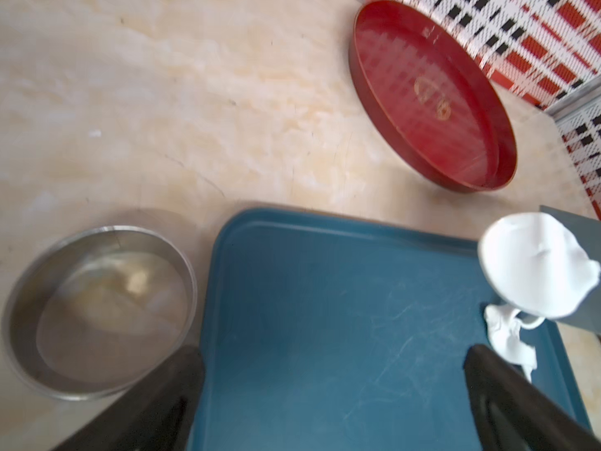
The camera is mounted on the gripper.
fingertip distance (the blue tray at 344,323): 11.4 centimeters.
